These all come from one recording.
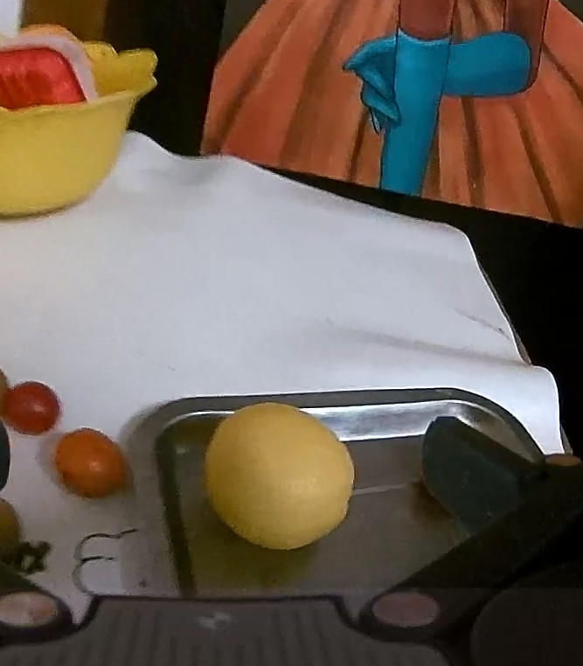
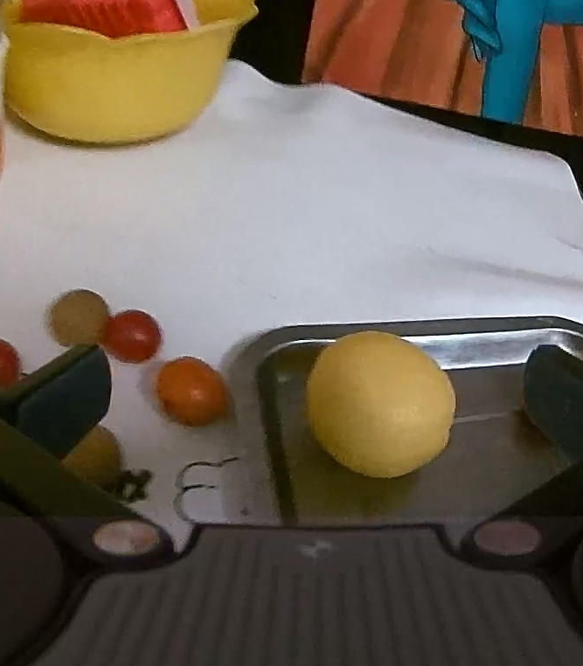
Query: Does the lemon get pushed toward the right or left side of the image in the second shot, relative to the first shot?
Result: right
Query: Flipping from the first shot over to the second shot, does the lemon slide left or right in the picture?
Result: right
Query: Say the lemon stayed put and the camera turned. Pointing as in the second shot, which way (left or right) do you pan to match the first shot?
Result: right
